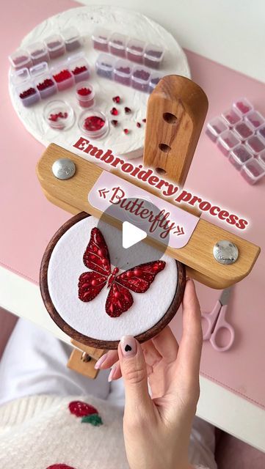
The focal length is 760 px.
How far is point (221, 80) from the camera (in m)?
0.977
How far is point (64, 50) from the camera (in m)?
0.974
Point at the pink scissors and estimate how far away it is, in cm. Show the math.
Pixel: (219, 322)
Endpoints: (216, 349), (224, 289)
Size in pixels = sqrt((224 - 216)^2 + (349 - 289)^2) = 61 px
Real size ≈ 7.0 cm
Distance = focal length * real size / size in pixels = 760 * 7.0 / 61 = 87.2 cm
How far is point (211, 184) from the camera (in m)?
0.928
